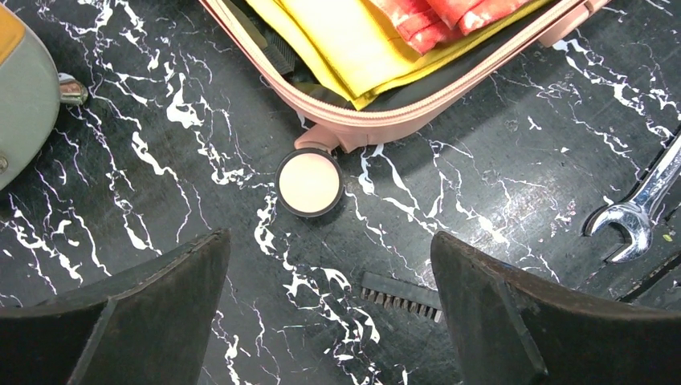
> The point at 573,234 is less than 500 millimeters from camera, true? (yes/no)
Yes.
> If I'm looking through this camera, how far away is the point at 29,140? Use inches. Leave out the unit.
12.3
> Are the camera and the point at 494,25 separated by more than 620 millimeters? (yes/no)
No.
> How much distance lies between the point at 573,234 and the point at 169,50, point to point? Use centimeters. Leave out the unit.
41.9
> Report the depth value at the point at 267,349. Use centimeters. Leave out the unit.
31.0
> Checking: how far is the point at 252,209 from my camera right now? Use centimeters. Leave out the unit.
32.4
